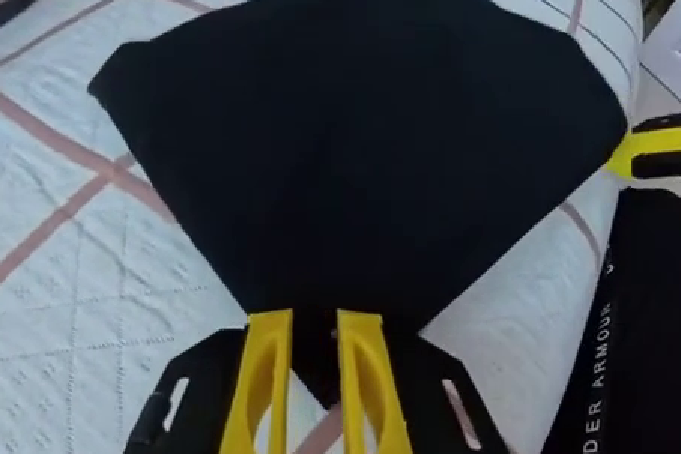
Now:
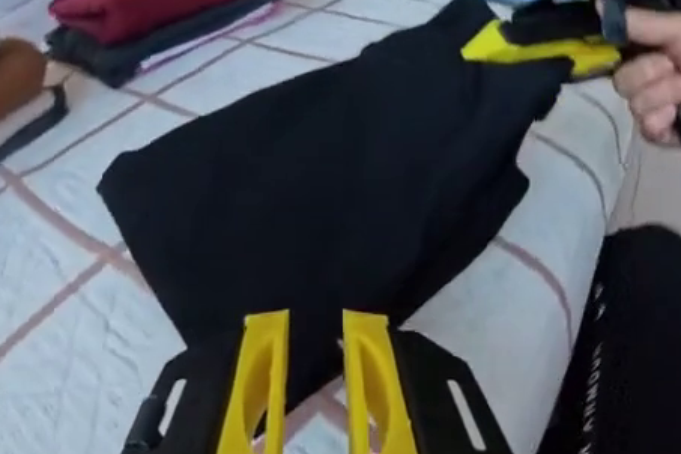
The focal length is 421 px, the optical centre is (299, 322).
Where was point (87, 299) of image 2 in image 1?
[87, 229]
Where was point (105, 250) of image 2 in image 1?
[105, 165]
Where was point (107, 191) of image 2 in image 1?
[103, 91]
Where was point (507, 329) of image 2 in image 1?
[560, 288]
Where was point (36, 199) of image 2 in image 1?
[6, 100]
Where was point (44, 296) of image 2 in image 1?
[27, 225]
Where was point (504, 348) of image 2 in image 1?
[558, 307]
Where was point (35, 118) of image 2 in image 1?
out of view
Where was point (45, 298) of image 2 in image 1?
[29, 227]
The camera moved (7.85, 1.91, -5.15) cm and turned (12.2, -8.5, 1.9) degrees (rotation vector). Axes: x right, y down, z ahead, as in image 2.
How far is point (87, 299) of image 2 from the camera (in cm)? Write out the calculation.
Match in image 1: (87, 229)
Lens distortion: too large to triangulate
Depth by eye ≈ 33.3 cm
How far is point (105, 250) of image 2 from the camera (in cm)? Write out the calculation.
Match in image 1: (105, 165)
Lens distortion: too large to triangulate
Depth by eye ≈ 36.3 cm
